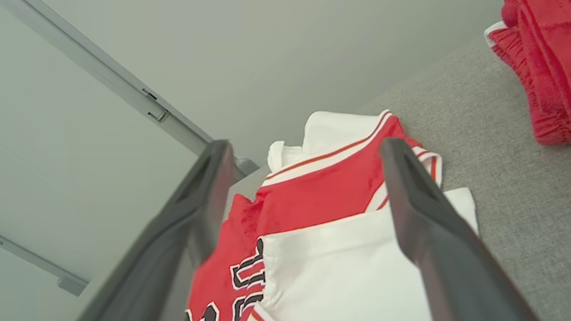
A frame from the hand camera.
Where along the depth axis is the garment @ 339,275, counting from the camera? Reply in plain English.
Roughly 22.5cm.
Between the spot at 269,212 and the spot at 177,308, which is further from where the shot was taken? Reply in plain English.
That would be the spot at 269,212.
how far past the spot at 513,158 is the spot at 252,155, depth-wise
Reply in plain English.
It's 61.8cm farther away.
